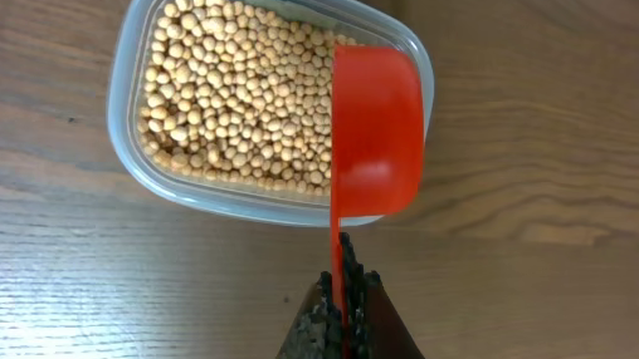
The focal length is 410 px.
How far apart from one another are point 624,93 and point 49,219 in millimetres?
499

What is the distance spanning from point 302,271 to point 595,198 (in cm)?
31.1

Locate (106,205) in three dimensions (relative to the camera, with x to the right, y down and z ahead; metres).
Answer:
(-0.128, 0.015, 0.249)

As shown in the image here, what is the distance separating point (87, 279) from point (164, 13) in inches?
6.56

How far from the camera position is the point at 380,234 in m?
0.318

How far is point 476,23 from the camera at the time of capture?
1.045 ft

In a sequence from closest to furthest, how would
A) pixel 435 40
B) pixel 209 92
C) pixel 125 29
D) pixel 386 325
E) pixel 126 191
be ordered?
pixel 386 325 < pixel 125 29 < pixel 209 92 < pixel 126 191 < pixel 435 40

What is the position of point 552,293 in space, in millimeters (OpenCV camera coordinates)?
(231, 113, 398)

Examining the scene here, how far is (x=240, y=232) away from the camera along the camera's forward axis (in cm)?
28.0

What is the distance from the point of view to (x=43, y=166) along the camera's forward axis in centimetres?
23.4

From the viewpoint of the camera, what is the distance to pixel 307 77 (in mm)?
228

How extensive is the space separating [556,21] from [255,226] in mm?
313

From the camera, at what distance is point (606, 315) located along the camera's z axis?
1.425 ft

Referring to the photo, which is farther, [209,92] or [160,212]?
[160,212]

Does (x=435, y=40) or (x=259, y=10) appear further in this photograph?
(x=435, y=40)

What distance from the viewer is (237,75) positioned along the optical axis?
217mm

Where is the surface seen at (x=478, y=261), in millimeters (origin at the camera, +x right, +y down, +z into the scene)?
(140, 72, 357)

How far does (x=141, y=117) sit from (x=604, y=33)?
41.1 cm

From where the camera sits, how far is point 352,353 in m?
0.069

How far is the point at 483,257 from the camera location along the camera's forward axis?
14.12 inches

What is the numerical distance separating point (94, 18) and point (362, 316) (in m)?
0.237

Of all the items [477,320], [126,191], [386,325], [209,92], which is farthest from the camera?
[477,320]

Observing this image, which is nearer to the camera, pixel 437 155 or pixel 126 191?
pixel 126 191
